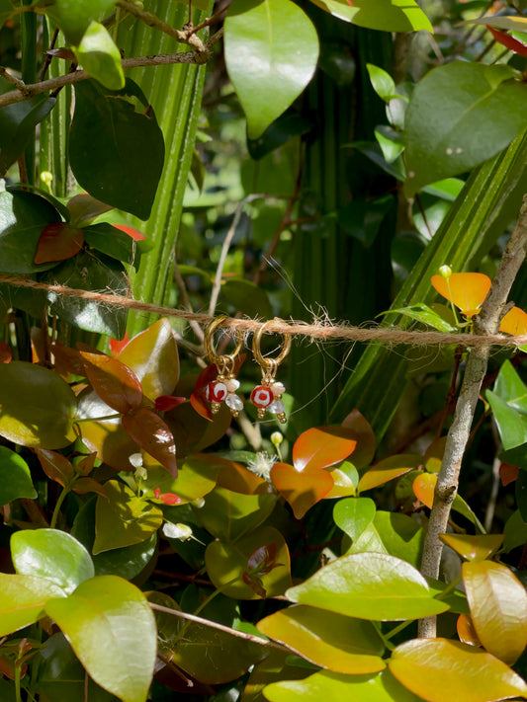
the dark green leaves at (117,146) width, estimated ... 36 mm
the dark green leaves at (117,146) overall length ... 54 mm
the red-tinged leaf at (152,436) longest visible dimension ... 29 mm
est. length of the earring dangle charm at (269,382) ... 34 mm
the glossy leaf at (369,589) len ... 51 mm
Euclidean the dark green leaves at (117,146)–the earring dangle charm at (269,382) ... 106 mm
